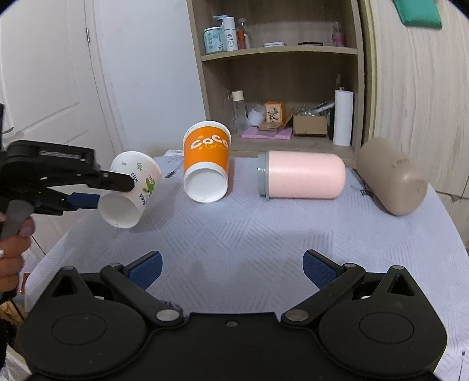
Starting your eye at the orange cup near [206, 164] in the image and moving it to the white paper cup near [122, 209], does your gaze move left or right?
left
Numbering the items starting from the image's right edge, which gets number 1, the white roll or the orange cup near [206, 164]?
the white roll
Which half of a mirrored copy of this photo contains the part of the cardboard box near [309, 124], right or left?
left
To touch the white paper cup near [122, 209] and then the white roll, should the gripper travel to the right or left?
right
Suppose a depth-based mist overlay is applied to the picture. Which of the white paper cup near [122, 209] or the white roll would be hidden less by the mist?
the white paper cup
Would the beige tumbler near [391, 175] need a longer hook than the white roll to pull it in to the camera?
no
